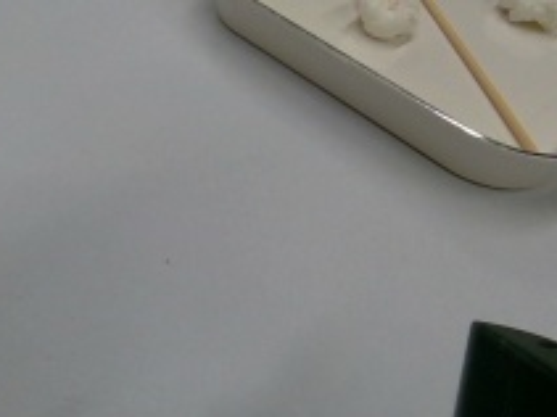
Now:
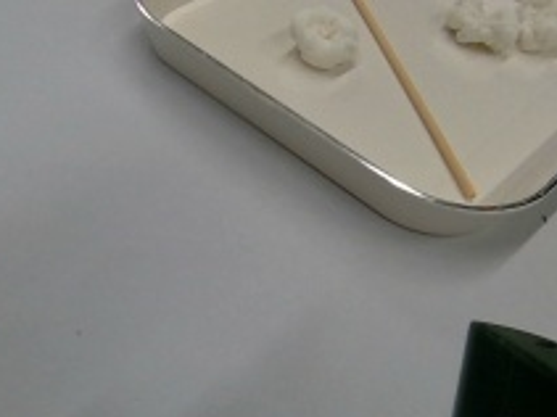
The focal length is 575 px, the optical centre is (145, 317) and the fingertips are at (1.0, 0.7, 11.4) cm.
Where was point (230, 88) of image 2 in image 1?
[301, 47]
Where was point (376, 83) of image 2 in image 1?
[434, 53]
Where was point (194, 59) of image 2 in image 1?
[265, 20]
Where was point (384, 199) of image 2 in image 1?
[453, 151]
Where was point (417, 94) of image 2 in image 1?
[475, 64]
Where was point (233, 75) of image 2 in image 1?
[305, 33]
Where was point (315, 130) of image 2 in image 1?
[386, 83]
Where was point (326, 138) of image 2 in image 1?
[397, 90]
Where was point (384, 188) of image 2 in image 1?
[455, 138]
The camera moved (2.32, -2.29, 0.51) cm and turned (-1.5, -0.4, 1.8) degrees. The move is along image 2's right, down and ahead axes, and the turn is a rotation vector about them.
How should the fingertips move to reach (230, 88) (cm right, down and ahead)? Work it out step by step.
In image 1: (301, 47)
Lens distortion: small
Corrected for the turn = (301, 47) rotated by (1.5, 0.4, -1.8) degrees = (298, 23)
Disparity in x = 298 - 230 = 68 px
Pixels from centre = 298 - 145 = 153 px
Depth = (focal length · move right - pixels from centre · move ahead) / disparity = (575 · 2.32 - 153 · 0.51) / 68 = (1334 - 78.03) / 68 = 1255.97 / 68 = 18.5 cm
Right of the camera = (x - centre x) · depth / focal length = (230 - 145) · 18.5 / 575 = 2.7 cm
Down from the camera = (y - centre y) · depth / focal length = (88 - 317) · 18.5 / 575 = -7.4 cm
Offset = (right, down, depth) - fingertips = (2.7, -7.4, 18.5) - (1.0, 0.7, 11.4) = (1.7, -8.1, 7.1) cm
Would closing now pinch that exact spot? no
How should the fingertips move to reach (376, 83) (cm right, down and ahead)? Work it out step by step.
In image 1: (434, 53)
Lens distortion: small
Corrected for the turn = (434, 53) rotated by (1.5, 0.4, -1.8) degrees = (434, 24)
Disparity in y = 24 - 83 = -59 px
Pixels from centre = 24 - 317 = -293 px
Depth = (focal length · move down - pixels from centre · move ahead) / disparity = (575 · (-2.29) - (-293) · 0.51) / (-59) = (-1316.75 - (-149.43)) / (-59) = -1167.32 / (-59) = 19.8 cm
Right of the camera = (x - centre x) · depth / focal length = (376 - 145) · 19.8 / 575 = 8.0 cm
Down from the camera = (y - centre y) · depth / focal length = (83 - 317) · 19.8 / 575 = -8.1 cm
Offset = (right, down, depth) - fingertips = (8.0, -8.1, 19.8) - (1.0, 0.7, 11.4) = (7.0, -8.8, 8.4) cm
Would closing now pinch that exact spot? no
